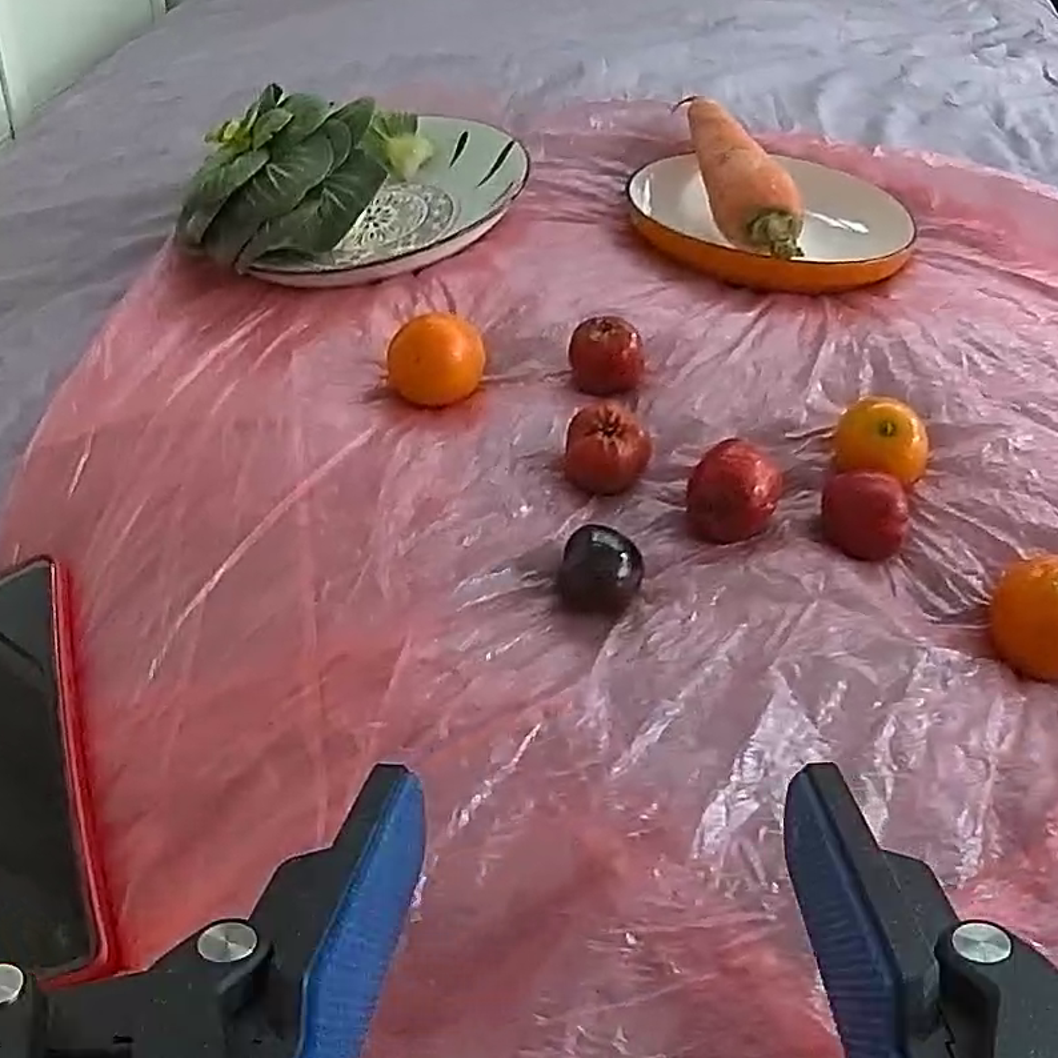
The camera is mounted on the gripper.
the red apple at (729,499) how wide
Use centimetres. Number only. 3.2
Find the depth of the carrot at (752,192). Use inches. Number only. 15.3
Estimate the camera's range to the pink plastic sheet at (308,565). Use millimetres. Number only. 256
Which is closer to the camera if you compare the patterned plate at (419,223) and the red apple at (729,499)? red apple
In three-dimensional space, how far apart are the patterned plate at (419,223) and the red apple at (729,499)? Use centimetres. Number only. 28.8
